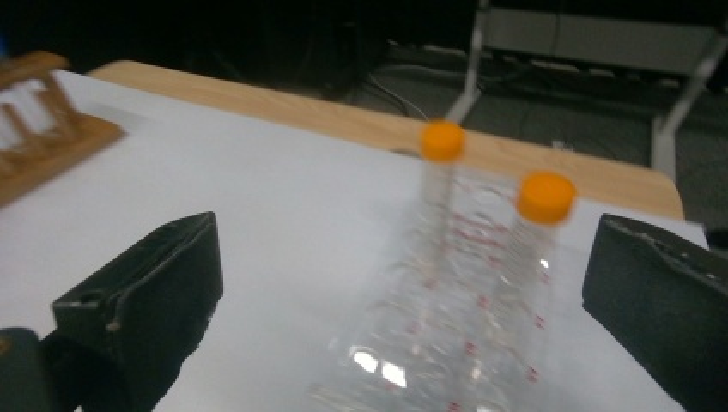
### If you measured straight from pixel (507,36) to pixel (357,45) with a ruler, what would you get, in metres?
~0.616 meters

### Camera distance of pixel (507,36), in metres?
That's 1.490 meters.

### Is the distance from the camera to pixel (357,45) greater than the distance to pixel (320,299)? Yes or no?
Yes

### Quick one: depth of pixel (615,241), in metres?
Somewhere near 0.078 meters.

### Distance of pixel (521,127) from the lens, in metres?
Pixel (521,127) sits about 1.524 meters away.

